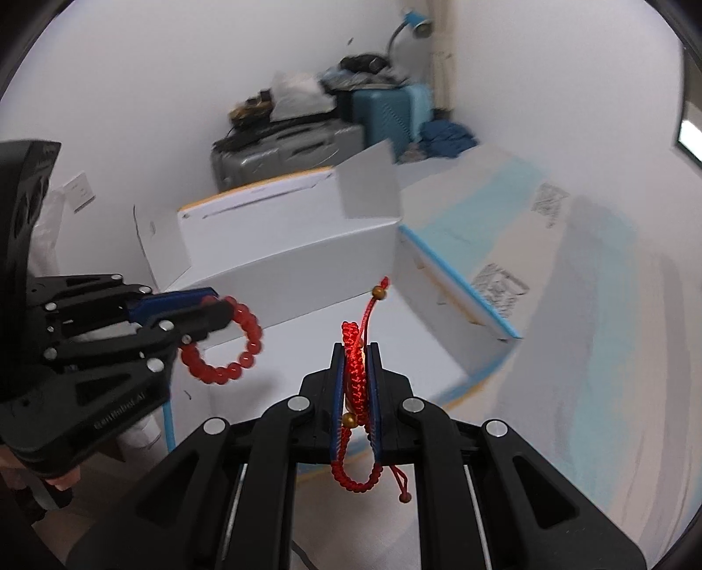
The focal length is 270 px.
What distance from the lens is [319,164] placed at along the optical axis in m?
0.72

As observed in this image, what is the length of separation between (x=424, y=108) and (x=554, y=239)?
2.247ft

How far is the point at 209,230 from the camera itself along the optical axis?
46.6 cm

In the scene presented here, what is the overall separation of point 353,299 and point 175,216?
376 mm

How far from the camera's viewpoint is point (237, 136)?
23.77 inches

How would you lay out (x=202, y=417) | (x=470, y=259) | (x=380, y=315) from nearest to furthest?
(x=202, y=417)
(x=380, y=315)
(x=470, y=259)

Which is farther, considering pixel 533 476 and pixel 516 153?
pixel 516 153

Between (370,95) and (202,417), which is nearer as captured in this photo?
(202,417)

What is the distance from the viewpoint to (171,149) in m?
0.60

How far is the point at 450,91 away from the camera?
827 mm

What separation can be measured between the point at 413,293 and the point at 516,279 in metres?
0.25

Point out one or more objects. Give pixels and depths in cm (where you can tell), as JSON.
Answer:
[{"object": "bead bracelet", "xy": [228, 346]}, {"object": "red braided cord bracelet", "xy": [356, 373]}, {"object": "box", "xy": [285, 262], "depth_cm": 33.1}]

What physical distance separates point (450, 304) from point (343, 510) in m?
0.27

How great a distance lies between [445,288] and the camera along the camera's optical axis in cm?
31.9

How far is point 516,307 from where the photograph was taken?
424 mm

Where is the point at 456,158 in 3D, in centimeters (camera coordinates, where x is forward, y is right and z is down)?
(87.6, 35.9, -46.8)

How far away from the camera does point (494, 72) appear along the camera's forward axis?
27.91 inches

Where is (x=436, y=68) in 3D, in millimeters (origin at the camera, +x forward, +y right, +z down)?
(766, 303, -847)
